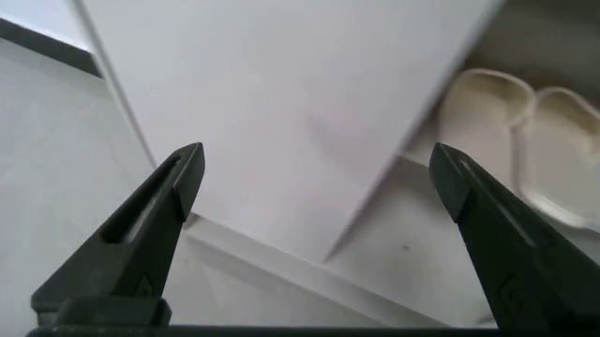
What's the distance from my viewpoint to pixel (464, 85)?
Roughly 32.9 cm.

